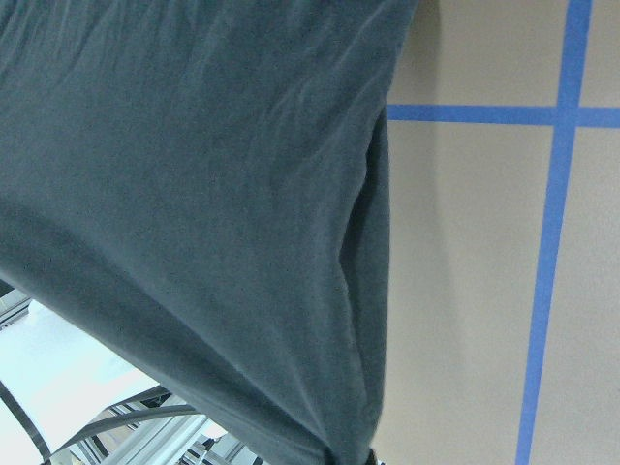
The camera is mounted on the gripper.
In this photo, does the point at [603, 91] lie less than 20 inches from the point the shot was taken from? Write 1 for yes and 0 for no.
1
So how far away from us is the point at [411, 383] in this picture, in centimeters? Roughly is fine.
40 centimeters
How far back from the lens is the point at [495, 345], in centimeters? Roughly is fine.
32 centimeters
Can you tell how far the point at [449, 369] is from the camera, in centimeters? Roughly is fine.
36 centimeters
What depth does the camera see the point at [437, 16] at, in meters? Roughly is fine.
0.23 meters
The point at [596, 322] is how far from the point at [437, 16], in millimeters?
200 millimeters
